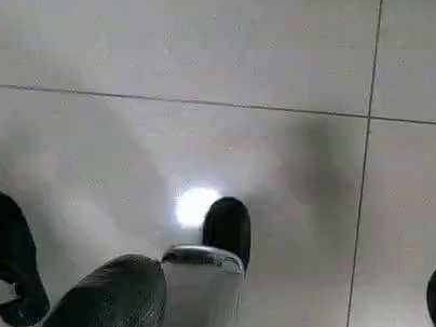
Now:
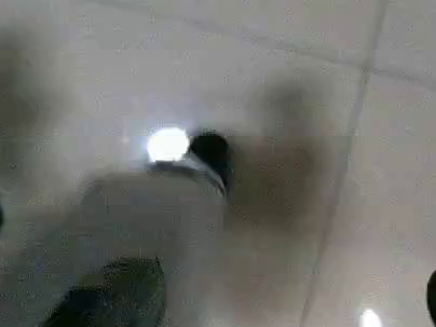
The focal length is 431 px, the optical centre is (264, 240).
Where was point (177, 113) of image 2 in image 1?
[194, 186]
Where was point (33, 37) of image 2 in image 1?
[61, 137]
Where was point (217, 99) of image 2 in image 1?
[230, 168]
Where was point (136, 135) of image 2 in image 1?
[159, 211]
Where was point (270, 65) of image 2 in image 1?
[275, 129]
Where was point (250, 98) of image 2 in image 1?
[261, 162]
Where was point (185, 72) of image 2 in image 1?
[197, 148]
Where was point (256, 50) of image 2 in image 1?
[260, 117]
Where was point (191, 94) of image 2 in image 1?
[205, 166]
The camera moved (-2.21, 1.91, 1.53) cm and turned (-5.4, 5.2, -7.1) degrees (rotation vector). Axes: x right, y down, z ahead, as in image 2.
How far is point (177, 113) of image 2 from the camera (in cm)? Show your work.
Same point in image 1: (194, 186)
Lens distortion: small
Without the rotation = (194, 186) rotated by (5.4, -5.2, 7.1) degrees = (162, 132)
Disparity in y = 132 - 113 = 19 px
Pixels from centre = 132 - 240 = -108 px
Depth = (focal length * move down - pixels from centre * move ahead) / disparity = (431 * 1.91 - (-108) * 1.53) / 19 = (823.21 - (-165.24)) / 19 = 988.45 / 19 = 52.0 cm
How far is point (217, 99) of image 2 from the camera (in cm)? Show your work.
Same point in image 1: (230, 168)
Lens distortion: small
Without the rotation = (230, 168) rotated by (5.4, -5.2, 7.1) degrees = (201, 118)
Disparity in y = 118 - 99 = 19 px
Pixels from centre = 118 - 240 = -122 px
Depth = (focal length * move down - pixels from centre * move ahead) / disparity = (431 * 1.91 - (-122) * 1.53) / 19 = (823.21 - (-186.66)) / 19 = 1009.87 / 19 = 53.2 cm
